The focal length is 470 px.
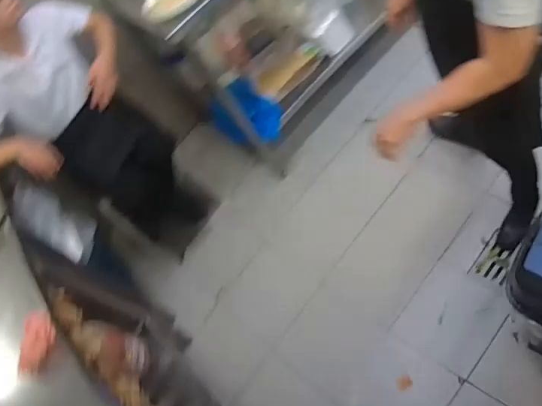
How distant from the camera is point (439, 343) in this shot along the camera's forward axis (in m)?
1.408

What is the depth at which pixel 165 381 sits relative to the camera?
146.6 centimetres

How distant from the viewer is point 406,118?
84.2cm

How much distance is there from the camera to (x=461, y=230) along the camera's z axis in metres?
1.538

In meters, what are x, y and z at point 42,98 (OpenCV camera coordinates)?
(-0.813, -0.329, 1.428)

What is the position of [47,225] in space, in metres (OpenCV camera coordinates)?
(-0.765, 0.074, 1.425)

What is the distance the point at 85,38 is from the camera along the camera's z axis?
4.957 ft

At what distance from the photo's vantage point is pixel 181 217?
2.054m

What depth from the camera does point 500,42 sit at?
62.2 centimetres

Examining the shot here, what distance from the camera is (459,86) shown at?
2.378 ft

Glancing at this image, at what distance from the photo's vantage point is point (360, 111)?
6.306 ft
